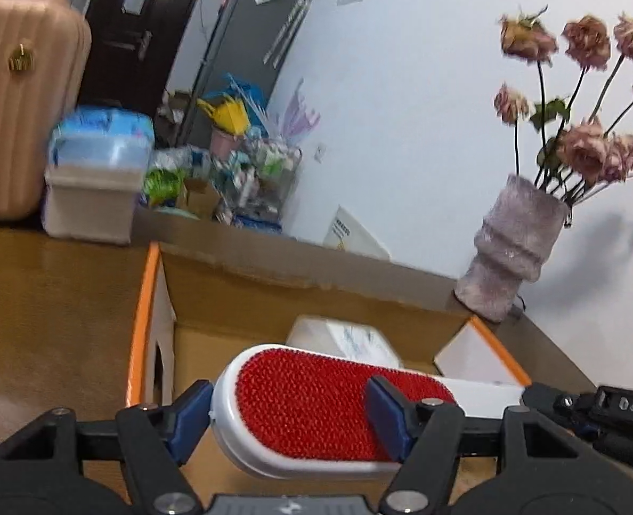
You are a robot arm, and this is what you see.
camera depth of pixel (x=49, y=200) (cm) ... 33
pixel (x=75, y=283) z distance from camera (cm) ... 31
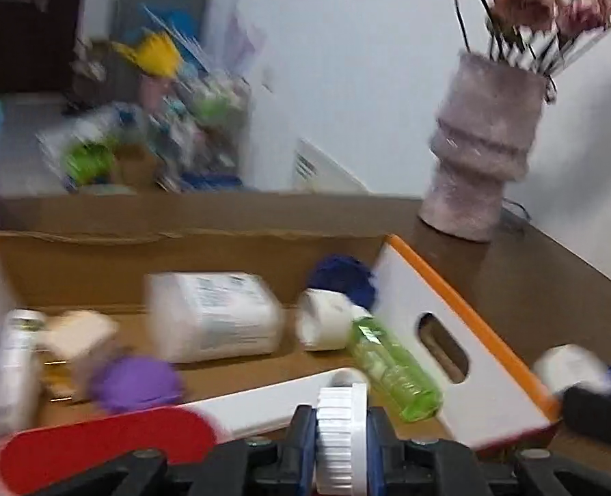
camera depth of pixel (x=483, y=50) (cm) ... 90
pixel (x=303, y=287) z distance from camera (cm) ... 41
